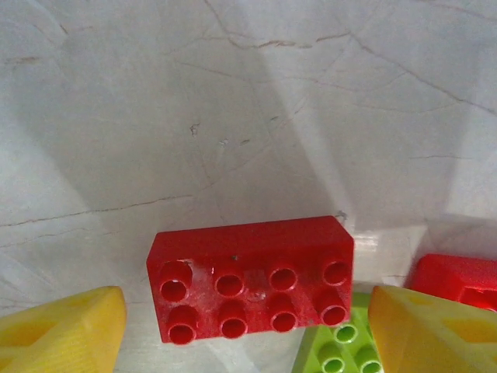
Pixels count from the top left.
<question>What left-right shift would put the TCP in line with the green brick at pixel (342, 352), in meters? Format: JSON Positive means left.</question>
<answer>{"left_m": -0.037}</answer>
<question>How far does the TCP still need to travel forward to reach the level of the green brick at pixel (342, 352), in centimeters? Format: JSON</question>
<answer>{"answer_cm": 1.0}</answer>
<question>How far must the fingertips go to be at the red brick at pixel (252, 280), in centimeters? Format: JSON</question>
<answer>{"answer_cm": 0.7}</answer>
